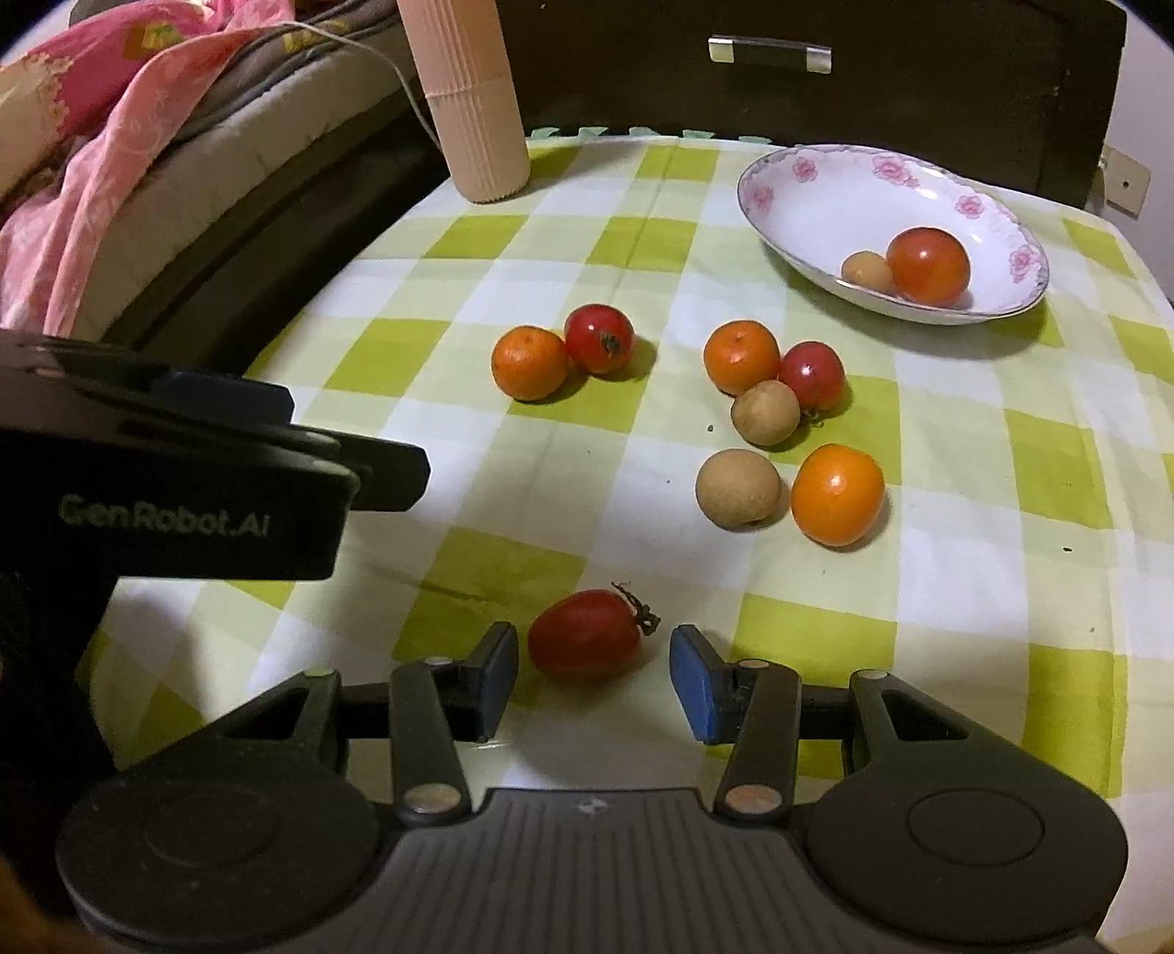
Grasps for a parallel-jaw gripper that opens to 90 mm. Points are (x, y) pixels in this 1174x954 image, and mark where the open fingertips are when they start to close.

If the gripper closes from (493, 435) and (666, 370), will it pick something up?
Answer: No

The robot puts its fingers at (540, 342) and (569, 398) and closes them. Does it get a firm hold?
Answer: Yes

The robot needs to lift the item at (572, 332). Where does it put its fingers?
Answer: [[482, 387], [646, 336]]

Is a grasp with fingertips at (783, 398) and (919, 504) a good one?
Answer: No

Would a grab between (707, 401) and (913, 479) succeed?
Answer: No

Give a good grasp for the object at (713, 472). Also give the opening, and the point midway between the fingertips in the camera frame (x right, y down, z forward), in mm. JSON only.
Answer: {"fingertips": [[790, 557], [804, 452]], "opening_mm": 44, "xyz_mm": [72, -3, 181]}

